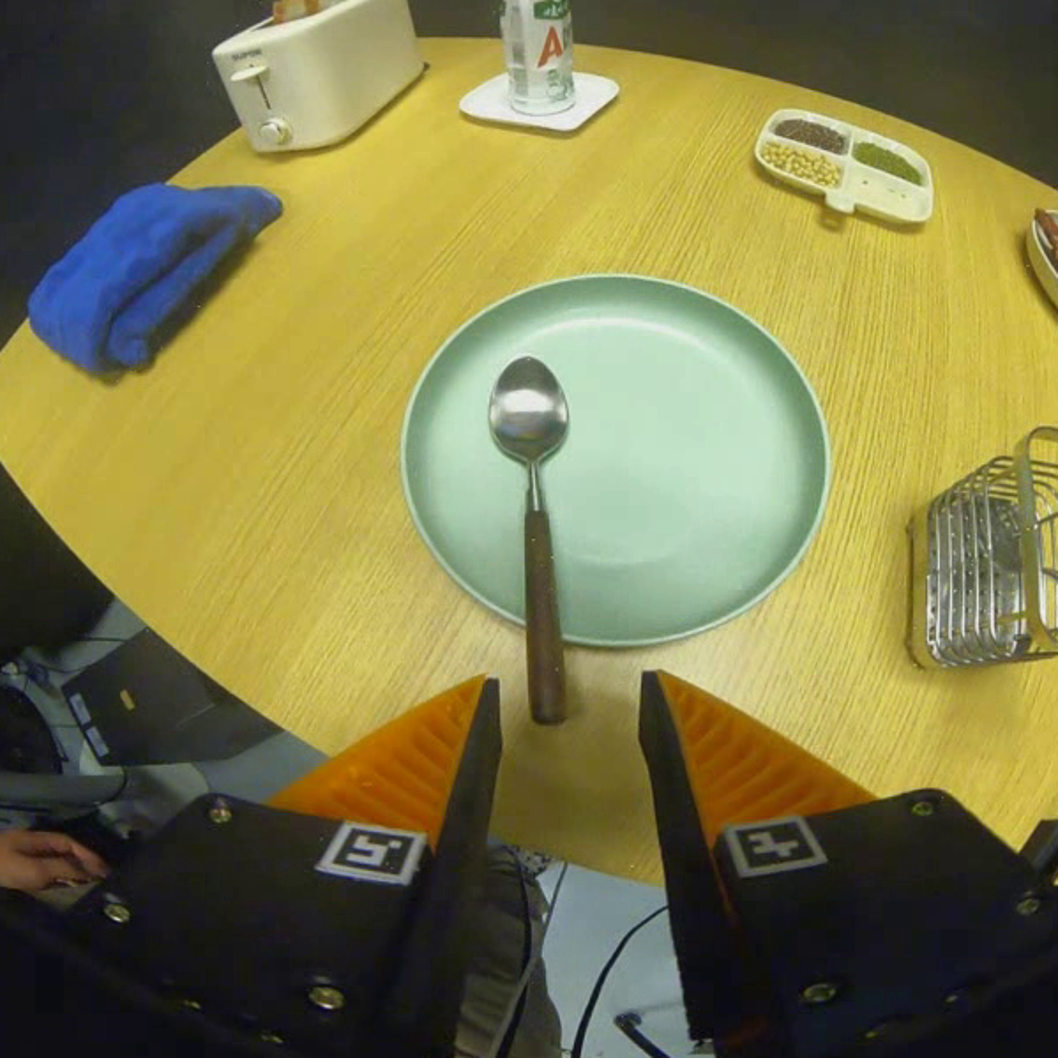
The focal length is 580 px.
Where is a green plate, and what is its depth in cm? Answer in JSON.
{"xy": [689, 463], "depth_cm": 28.4}
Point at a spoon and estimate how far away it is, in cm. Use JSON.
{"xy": [523, 401], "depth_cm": 29.1}
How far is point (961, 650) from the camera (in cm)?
19.3
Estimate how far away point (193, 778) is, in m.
0.875
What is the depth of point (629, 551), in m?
0.266
